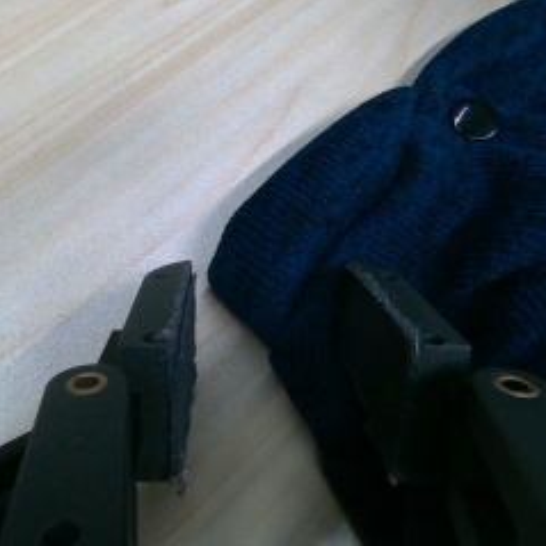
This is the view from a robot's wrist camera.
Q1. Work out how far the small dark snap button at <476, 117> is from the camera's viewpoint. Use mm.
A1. around 116 millimeters

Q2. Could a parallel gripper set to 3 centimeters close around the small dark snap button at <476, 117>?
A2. yes

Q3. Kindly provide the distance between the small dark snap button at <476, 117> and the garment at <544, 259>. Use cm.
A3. around 4.1 centimeters

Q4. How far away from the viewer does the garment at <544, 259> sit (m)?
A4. around 0.092 meters

